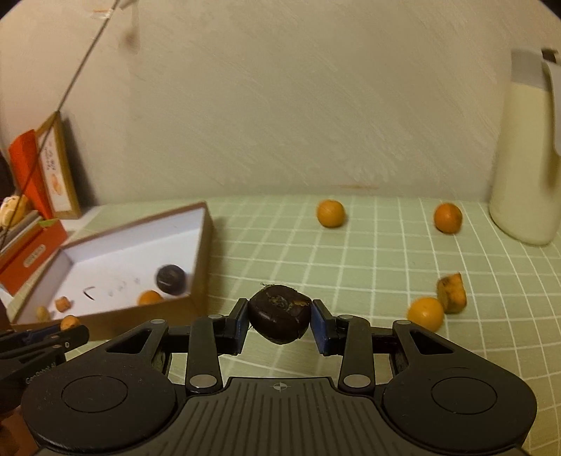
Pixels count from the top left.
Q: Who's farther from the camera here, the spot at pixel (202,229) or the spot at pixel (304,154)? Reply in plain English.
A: The spot at pixel (304,154) sits farther back.
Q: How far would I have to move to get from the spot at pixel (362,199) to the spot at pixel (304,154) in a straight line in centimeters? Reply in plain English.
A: Estimated: 12.6 cm.
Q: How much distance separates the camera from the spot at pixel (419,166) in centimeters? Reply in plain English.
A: Looks like 38.1 cm.
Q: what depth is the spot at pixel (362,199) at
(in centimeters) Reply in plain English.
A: 41.5 cm from the camera.
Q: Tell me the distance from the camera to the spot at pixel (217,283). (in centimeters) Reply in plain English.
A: That's 30.8 cm.
